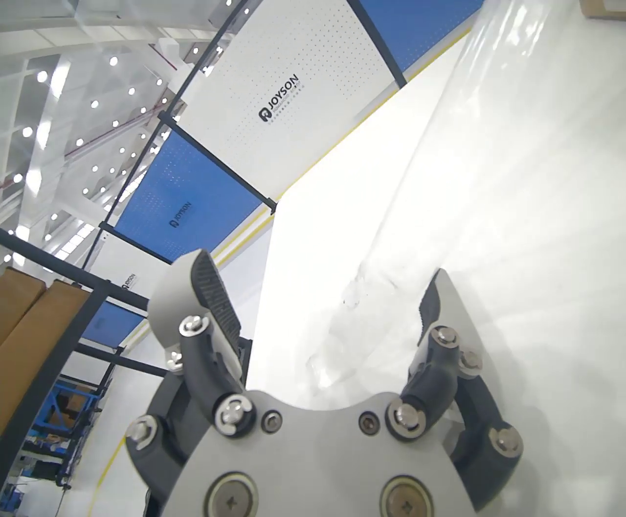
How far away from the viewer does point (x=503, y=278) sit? approximately 0.4 ft
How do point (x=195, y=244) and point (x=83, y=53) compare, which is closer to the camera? point (x=195, y=244)
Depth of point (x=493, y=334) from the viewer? approximately 0.3 ft
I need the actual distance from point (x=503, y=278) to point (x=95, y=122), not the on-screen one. approximately 19.5 ft
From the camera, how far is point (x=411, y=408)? approximately 0.2 ft
